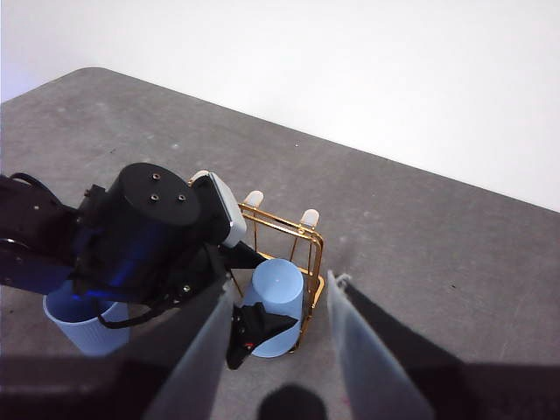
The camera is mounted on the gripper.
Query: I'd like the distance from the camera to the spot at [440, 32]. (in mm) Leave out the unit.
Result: 661
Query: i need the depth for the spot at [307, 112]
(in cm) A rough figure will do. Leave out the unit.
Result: 86
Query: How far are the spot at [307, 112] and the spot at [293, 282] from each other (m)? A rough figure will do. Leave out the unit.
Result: 0.57
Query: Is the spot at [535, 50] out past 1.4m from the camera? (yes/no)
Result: No.
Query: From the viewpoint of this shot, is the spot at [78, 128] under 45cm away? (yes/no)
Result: No.
